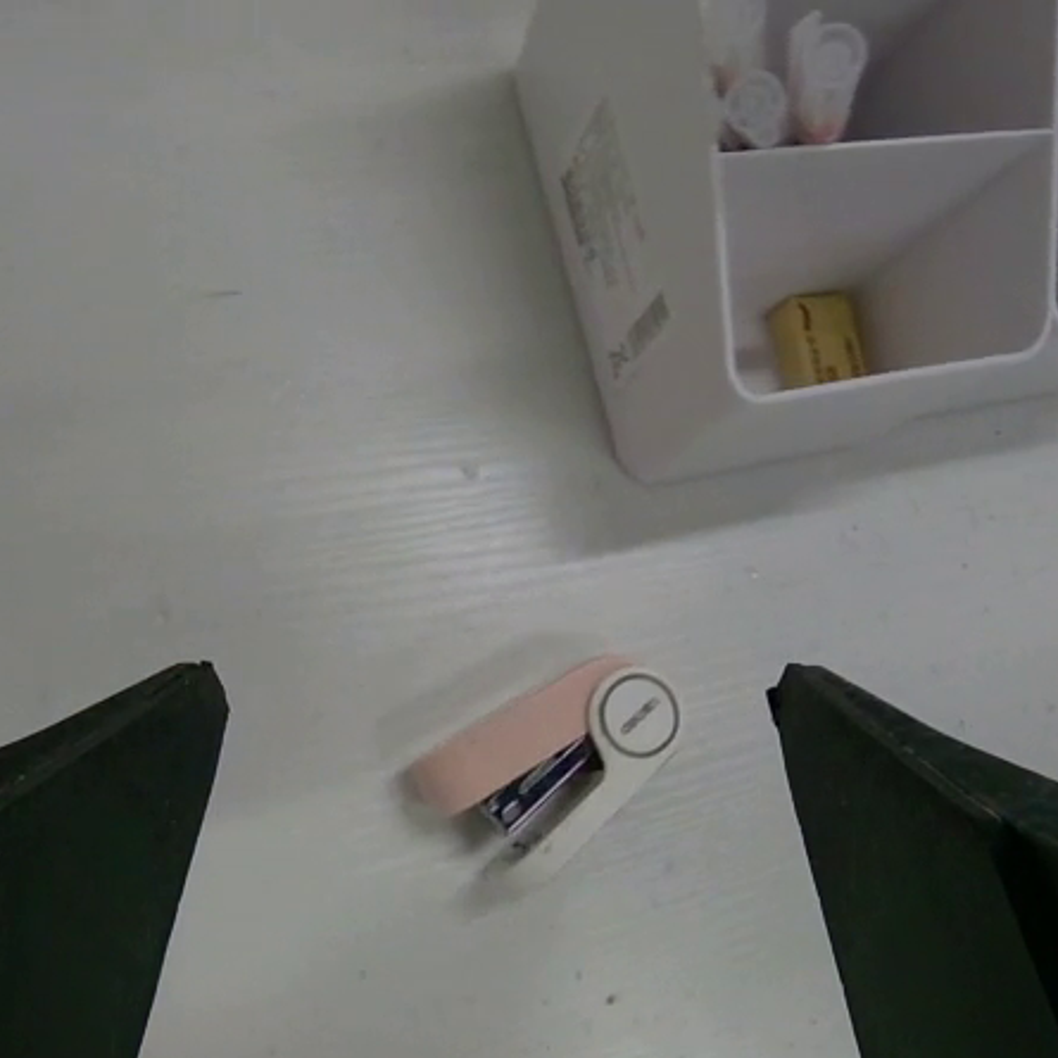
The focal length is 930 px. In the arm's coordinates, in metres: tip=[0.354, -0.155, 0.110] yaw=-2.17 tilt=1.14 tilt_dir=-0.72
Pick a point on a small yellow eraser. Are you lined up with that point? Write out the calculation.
Small yellow eraser: pixel (816, 334)
Going straight down, the gripper lands at: (417, 735)
Offset right in the image ~ 0.115 m
Offset up in the image ~ 0.120 m
Image right, in the arm's axes = (cos(yaw), sin(yaw)) = (cos(-2.17), sin(-2.17)) = (-0.564, -0.826)
Image up, in the arm's axes = (-sin(yaw), cos(yaw)) = (0.826, -0.564)
Move = offset right * image right + offset up * image up = 0.115 * (-0.564, -0.826) + 0.120 * (0.826, -0.564) = (0.034, -0.163) m
Goal = tip + move = (0.354, -0.155) + (0.034, -0.163) = (0.388, -0.318) m
Distance to move = sqrt(0.034**2 + (-0.163)**2) = 0.167 m
Lined up (within 0.02 m)? 0.167 >= 0.02, so no
